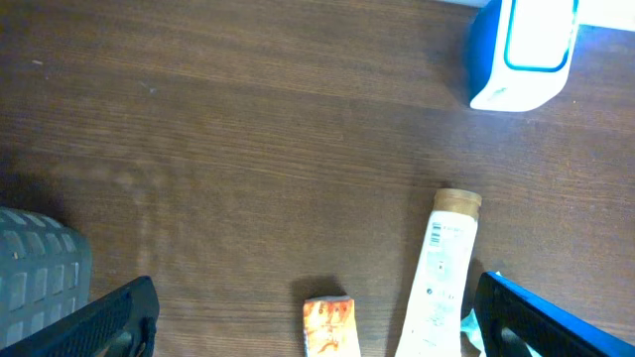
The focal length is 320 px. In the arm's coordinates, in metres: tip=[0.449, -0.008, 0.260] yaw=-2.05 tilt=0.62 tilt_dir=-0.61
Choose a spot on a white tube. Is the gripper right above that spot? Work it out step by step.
White tube: at (431, 332)
Going straight down, the gripper lands at: (293, 247)
Error right in the image ≈ 0.146 m
Error up in the image ≈ -0.086 m
Image right, in the arm's axes = (cos(yaw), sin(yaw)) = (cos(-2.05), sin(-2.05)) = (-0.461, -0.887)
Image up, in the arm's axes = (-sin(yaw), cos(yaw)) = (0.887, -0.461)
Move = error right · image right + error up · image up = 0.146 · (-0.461, -0.887) + (-0.086) · (0.887, -0.461) = (-0.144, -0.090) m
New position = tip + move = (0.449, -0.008) + (-0.144, -0.090) = (0.305, -0.098) m
Distance to move = √((-0.144)² + (-0.090)²) = 0.170 m
Lined up (within 0.02 m)? 0.170 ≥ 0.02, so no
